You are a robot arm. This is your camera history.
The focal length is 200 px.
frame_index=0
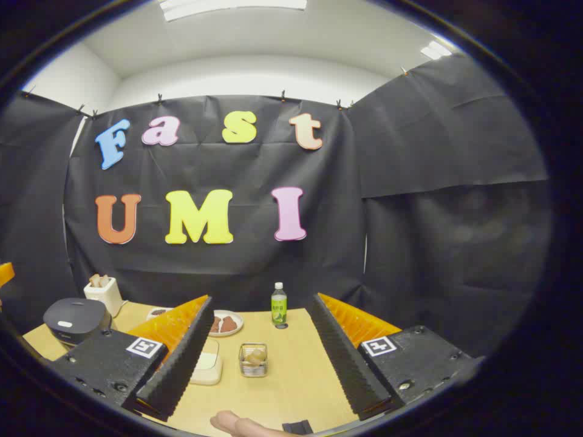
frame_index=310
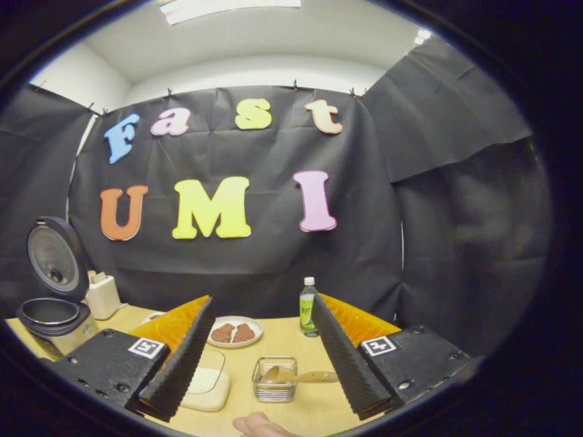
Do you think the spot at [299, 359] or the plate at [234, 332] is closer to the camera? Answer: spot at [299, 359]
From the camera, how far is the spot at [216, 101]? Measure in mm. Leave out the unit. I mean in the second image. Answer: 855
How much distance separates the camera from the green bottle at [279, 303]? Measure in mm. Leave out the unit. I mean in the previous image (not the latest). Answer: 695
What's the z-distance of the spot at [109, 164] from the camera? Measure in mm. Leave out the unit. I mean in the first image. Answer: 705
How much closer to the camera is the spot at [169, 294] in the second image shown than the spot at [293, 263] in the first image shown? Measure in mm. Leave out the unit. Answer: 316
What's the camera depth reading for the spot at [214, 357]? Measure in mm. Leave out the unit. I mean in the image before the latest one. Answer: 410
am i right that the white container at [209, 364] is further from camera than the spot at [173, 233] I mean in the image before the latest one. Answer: No.
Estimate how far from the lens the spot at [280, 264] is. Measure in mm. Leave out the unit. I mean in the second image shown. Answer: 785
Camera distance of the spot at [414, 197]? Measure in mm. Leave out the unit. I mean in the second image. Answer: 796
